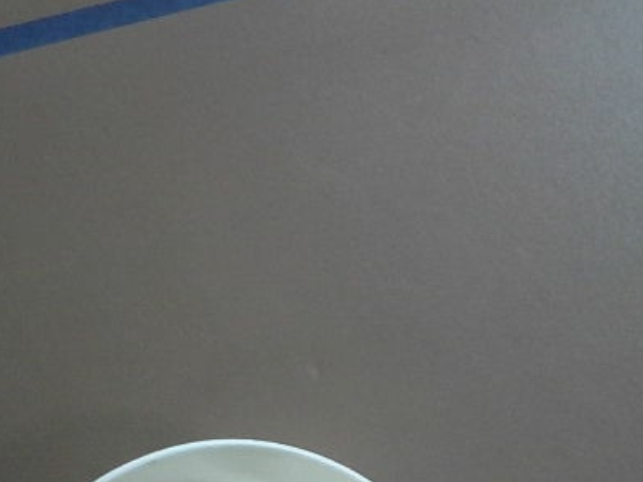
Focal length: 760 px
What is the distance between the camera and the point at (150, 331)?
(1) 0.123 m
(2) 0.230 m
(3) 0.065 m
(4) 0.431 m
2
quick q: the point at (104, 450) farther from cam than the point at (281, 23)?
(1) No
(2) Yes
1
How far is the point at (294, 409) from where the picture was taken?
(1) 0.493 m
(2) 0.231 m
2
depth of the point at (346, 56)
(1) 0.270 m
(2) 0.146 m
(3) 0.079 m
1
